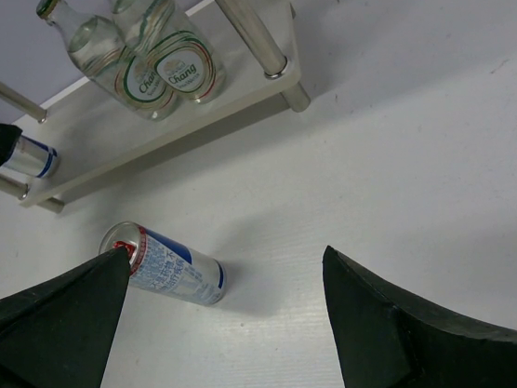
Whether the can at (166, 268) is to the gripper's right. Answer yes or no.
no
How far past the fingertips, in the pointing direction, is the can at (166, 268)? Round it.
0.09 meters
